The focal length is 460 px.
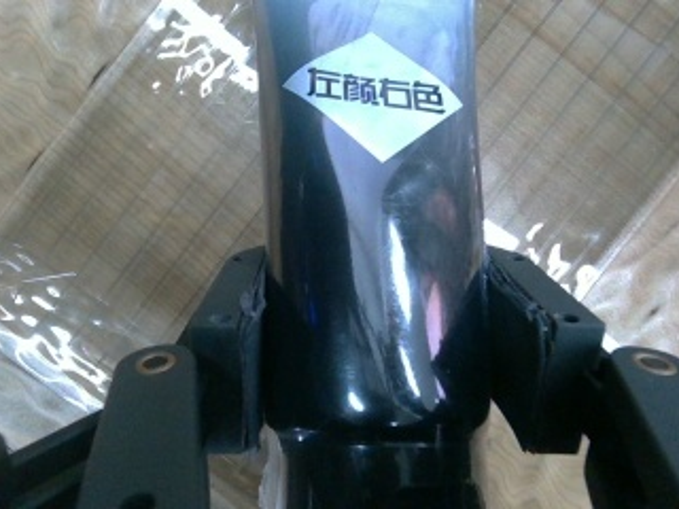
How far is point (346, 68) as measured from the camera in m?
0.078

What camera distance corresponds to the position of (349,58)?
78mm

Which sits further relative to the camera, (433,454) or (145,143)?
(145,143)

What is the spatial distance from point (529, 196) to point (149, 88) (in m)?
0.117

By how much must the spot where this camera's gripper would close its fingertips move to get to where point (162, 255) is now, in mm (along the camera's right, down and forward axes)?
(-61, -6, 25)

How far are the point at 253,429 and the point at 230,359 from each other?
1.5cm

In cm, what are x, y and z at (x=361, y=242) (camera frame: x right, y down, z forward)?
(0.4, -0.2, 7.7)

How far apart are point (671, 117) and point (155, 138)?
0.502 ft

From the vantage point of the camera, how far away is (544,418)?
75mm

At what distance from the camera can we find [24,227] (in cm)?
13.6

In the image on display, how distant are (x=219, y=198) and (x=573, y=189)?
0.106m

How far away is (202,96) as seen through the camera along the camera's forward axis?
0.135m

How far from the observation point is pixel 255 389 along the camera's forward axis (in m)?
0.078

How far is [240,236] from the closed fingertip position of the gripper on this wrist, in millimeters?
46

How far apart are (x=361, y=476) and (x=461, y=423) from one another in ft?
0.062

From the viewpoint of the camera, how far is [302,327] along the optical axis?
0.078 m

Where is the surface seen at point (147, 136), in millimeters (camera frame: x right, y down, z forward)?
(-57, -35, 135)

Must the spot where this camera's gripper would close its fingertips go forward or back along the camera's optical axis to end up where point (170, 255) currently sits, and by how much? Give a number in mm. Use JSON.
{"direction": "forward", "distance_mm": 25}

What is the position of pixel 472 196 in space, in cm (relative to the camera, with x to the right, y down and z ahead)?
(2.4, -1.1, 8.4)

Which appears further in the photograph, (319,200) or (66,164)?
(66,164)

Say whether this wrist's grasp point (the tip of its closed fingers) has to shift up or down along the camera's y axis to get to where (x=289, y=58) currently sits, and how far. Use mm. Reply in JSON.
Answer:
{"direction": "up", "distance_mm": 40}

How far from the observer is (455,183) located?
8.1 centimetres

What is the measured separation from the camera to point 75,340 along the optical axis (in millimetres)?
138

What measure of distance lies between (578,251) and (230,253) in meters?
0.104

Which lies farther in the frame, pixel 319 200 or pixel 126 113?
pixel 126 113
